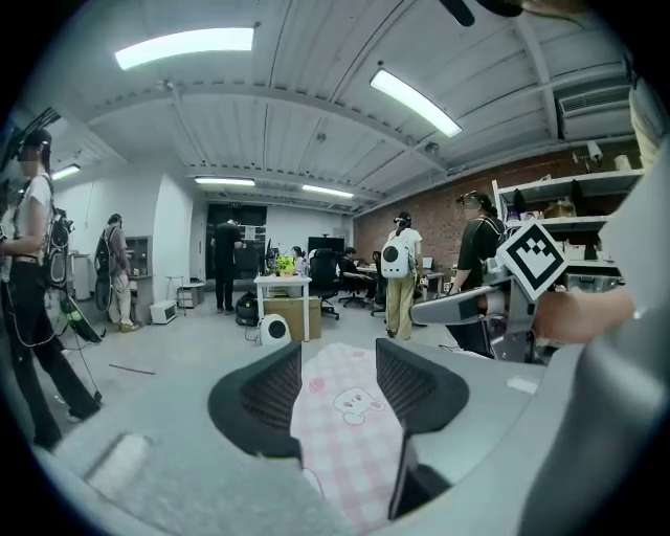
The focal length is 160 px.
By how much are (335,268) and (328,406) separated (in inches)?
97.97

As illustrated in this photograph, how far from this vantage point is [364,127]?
1.56m

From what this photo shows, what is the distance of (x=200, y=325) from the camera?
1763mm

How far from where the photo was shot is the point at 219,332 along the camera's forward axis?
1.68 meters

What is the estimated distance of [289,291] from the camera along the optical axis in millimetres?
2831

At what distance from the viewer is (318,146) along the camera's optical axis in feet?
7.25

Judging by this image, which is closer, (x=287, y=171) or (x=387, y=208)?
(x=287, y=171)

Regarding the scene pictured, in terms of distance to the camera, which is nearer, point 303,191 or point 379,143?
point 379,143

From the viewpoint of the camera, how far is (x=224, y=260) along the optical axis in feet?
6.98

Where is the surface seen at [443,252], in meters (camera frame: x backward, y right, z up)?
(-2.565, 1.975, 0.191)

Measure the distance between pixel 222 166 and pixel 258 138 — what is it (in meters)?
1.22

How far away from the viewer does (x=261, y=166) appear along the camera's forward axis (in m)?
2.71

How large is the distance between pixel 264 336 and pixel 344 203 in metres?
4.01

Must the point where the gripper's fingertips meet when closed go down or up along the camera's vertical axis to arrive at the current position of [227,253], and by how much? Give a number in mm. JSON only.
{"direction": "up", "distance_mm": 196}

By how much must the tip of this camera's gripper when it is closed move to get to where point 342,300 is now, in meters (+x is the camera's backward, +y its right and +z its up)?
(-3.365, 0.160, -0.792)

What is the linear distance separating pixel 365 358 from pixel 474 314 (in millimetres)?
339

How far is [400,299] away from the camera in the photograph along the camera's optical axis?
1838 mm

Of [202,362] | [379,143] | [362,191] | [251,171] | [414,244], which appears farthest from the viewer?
[362,191]

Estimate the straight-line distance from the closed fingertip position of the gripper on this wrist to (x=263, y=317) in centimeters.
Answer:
162.8

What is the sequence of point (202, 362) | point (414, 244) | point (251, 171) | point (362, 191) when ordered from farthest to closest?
point (362, 191), point (251, 171), point (414, 244), point (202, 362)

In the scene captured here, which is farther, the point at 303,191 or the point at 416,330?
the point at 303,191

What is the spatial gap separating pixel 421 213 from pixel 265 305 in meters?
3.27

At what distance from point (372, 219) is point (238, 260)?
4160mm

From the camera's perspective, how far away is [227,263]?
2166mm

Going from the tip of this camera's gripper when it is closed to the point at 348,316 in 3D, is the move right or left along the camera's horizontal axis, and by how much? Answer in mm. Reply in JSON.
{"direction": "right", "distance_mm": 206}

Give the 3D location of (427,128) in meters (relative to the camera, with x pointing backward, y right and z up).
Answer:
(-1.572, 1.256, 1.842)

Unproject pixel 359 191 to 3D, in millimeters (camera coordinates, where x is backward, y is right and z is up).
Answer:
(-3763, 612, 1826)
